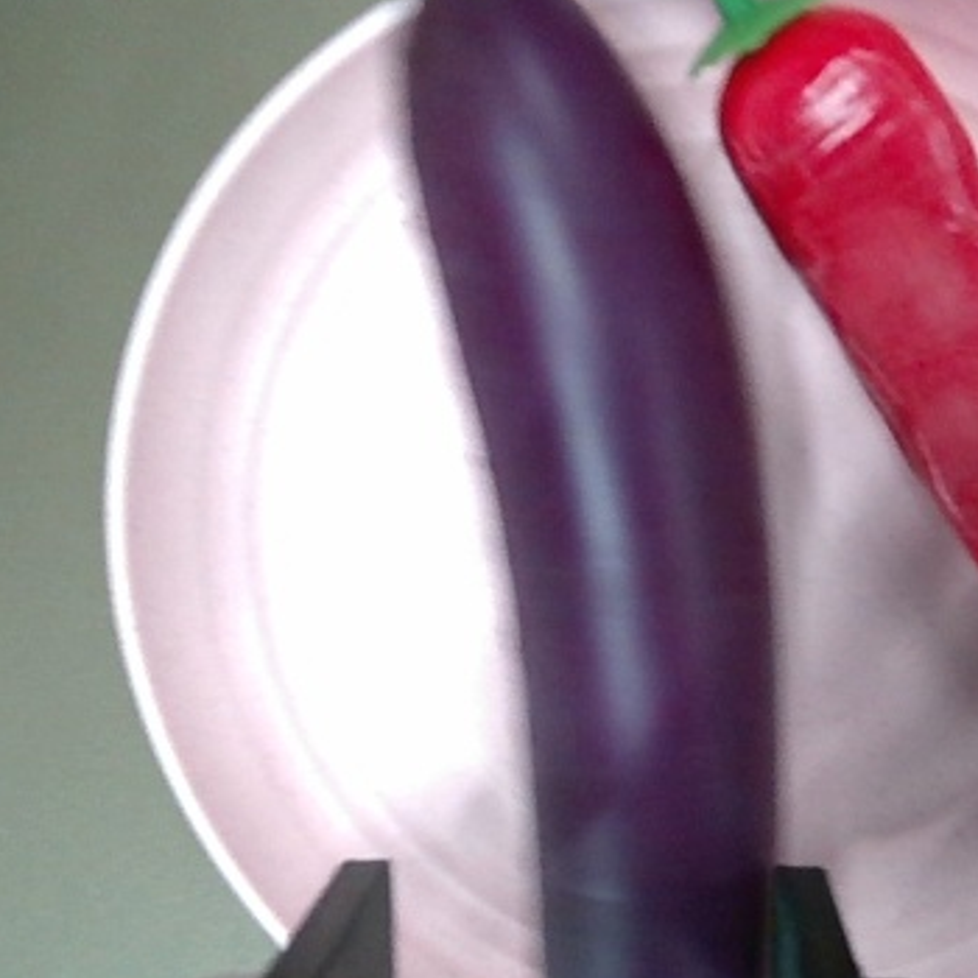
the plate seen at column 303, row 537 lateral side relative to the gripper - Left.
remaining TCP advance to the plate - 0.04 m.
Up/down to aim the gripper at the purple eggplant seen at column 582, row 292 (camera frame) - Up.
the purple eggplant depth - 0.14 m.
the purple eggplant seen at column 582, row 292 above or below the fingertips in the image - Above.
